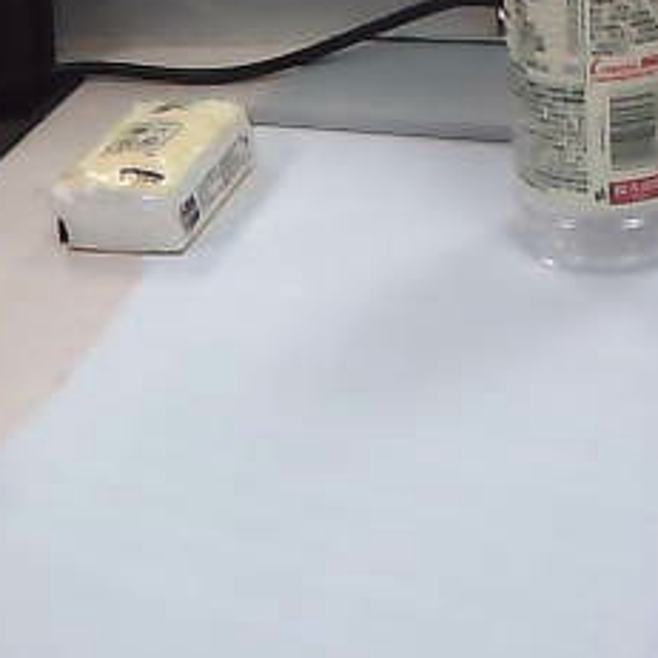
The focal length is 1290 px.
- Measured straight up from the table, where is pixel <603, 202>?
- 1.1 inches.
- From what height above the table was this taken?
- 9.3 inches.
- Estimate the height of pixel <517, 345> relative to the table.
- 0.0 inches.
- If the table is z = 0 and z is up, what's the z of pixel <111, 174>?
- 1.1 inches.
